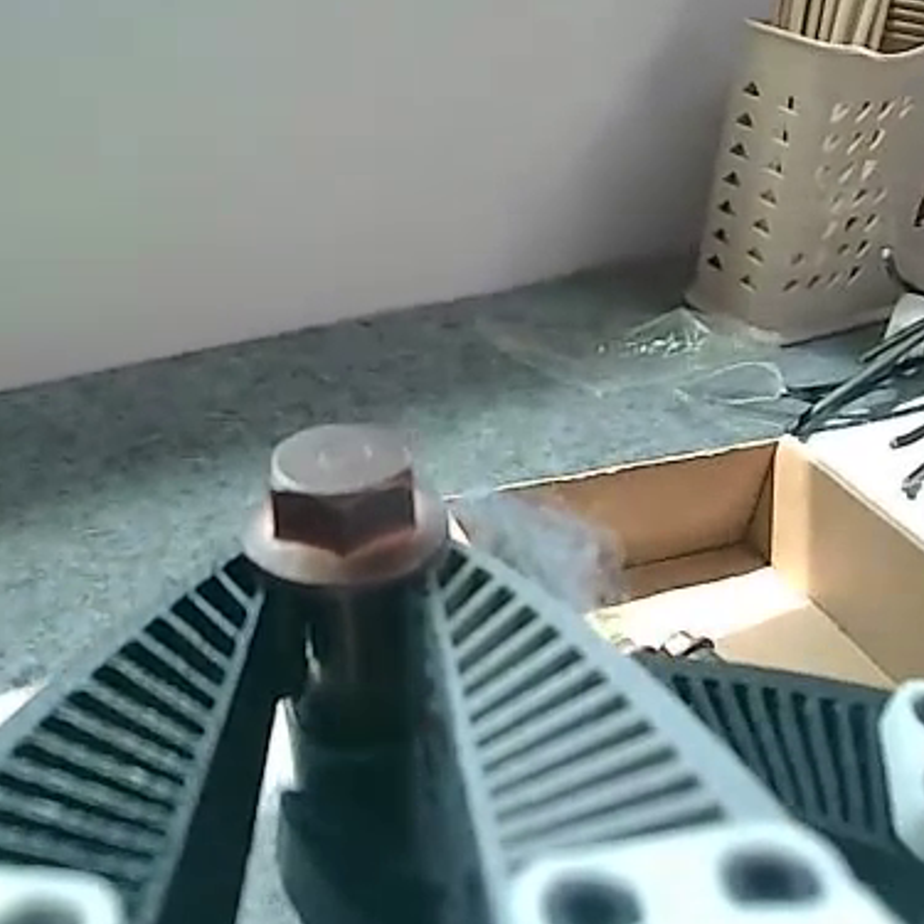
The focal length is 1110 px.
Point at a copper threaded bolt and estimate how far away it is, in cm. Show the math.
Location: (338, 476)
Opposite edges: (272, 490), (415, 490)
Apparent span = 415 - 272 = 143 px
True span: about 1.5 cm
Depth = focal length * true span / apparent span = 1110 * 1.5 / 143 = 11.6 cm
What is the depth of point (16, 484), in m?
0.419
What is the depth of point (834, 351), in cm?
55.6
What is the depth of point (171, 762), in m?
0.095
